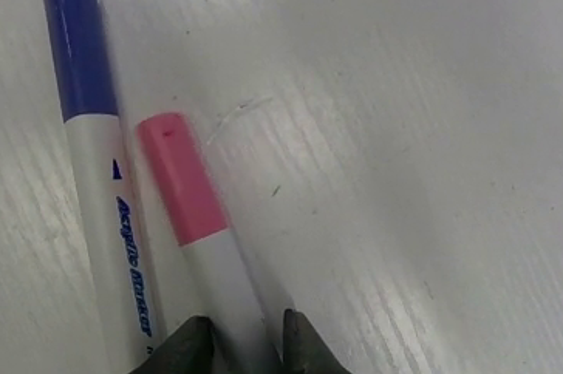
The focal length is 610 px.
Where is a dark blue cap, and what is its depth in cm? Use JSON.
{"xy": [81, 57], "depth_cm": 13.7}
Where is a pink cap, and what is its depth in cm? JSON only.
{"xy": [187, 190], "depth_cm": 14.2}
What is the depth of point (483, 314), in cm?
15.1
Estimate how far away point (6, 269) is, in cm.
14.8
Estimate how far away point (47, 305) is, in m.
0.149
